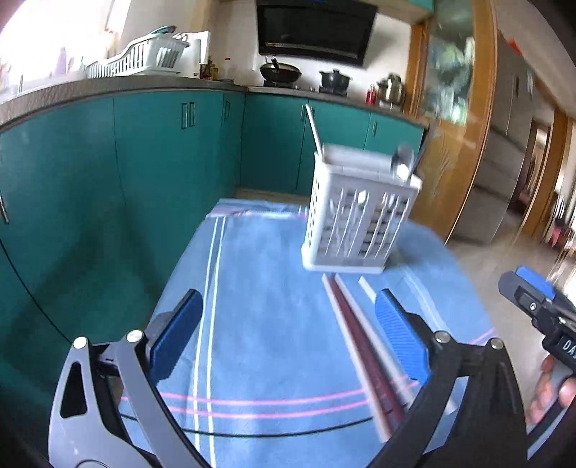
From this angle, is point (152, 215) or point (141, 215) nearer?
point (141, 215)

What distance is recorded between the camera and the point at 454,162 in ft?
3.09

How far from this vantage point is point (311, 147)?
55.67 inches

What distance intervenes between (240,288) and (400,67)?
7.031 feet

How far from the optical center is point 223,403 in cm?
15.2

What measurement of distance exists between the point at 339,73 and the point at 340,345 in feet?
5.50

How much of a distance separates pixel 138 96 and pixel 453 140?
146.2 cm

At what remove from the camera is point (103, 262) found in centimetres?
40.6

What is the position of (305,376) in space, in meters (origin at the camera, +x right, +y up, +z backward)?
(0.018, -0.150, -0.189)

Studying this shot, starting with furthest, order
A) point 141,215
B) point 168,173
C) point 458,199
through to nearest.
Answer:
point 458,199, point 168,173, point 141,215

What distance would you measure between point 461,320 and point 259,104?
148.3cm

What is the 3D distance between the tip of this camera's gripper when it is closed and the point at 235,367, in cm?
13.1

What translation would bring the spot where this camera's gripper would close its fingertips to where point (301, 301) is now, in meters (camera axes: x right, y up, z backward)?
(0.017, -0.060, -0.144)

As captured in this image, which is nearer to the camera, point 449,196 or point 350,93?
point 449,196

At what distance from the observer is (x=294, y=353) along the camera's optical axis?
212mm

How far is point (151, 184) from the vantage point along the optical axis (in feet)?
1.92

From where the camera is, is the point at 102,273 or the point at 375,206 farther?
the point at 102,273

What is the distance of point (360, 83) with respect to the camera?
152.2 cm

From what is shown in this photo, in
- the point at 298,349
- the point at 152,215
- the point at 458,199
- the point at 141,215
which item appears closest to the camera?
the point at 298,349

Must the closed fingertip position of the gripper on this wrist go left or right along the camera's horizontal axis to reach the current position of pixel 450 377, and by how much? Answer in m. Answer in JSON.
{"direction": "right", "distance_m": 0.051}

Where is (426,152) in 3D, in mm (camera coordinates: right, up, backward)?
(956, 527, -1253)

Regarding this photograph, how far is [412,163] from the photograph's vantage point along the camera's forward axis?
275 millimetres

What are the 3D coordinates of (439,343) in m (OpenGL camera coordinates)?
(0.057, -0.044, -0.061)

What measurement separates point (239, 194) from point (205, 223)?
1.20 m

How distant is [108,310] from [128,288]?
0.349 ft

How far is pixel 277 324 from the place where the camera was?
0.792ft

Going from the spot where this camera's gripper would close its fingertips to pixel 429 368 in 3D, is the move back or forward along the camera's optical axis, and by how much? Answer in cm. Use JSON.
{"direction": "back", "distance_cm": 7.8}
